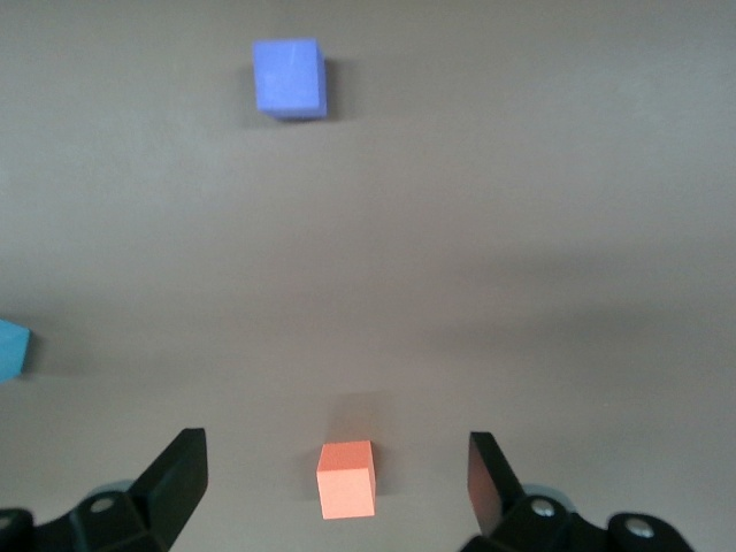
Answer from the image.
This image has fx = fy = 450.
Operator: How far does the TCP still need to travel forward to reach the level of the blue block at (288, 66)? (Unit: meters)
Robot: About 0.272 m
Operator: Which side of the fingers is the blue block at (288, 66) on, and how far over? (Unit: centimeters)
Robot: Left by 6.3 cm
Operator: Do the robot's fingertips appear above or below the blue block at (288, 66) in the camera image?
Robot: Below
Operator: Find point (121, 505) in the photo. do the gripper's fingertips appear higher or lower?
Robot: Higher
